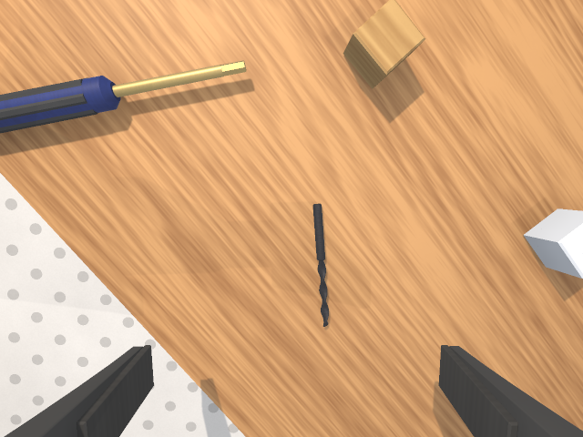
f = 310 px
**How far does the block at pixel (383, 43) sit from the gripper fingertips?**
12.7 cm

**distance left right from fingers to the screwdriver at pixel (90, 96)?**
left by 8.4 cm

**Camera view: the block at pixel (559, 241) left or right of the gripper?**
right

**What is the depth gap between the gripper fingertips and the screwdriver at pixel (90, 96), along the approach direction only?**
2.7 cm

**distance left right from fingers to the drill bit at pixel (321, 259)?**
right by 1.2 cm

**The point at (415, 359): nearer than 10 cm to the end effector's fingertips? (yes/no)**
yes

